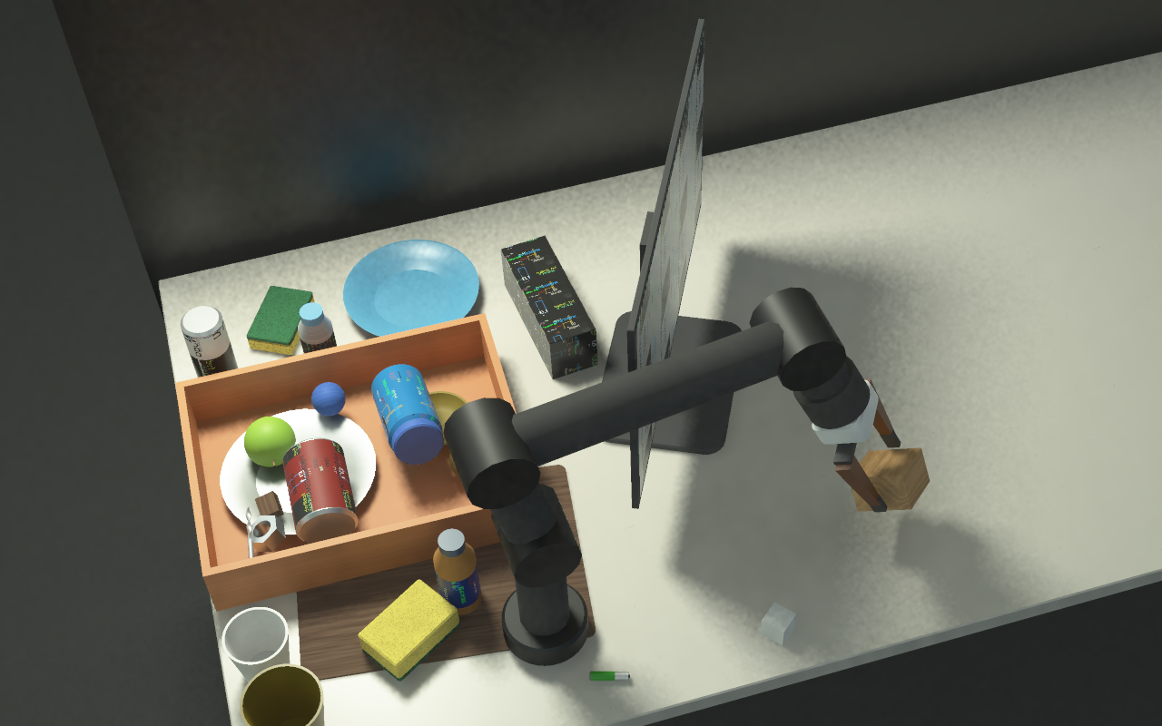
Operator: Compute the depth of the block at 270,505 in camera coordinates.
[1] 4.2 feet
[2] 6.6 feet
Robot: [2] 6.6 feet
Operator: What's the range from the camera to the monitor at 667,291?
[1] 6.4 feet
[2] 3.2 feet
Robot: [1] 6.4 feet
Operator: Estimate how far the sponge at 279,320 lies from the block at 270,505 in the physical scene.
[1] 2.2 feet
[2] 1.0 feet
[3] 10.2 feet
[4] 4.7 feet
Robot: [2] 1.0 feet
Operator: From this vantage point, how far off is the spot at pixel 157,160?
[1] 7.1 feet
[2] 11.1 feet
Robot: [1] 7.1 feet
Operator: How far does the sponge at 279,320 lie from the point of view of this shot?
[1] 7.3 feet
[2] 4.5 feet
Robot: [1] 7.3 feet
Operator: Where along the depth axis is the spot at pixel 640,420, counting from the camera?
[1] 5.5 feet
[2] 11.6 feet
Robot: [1] 5.5 feet
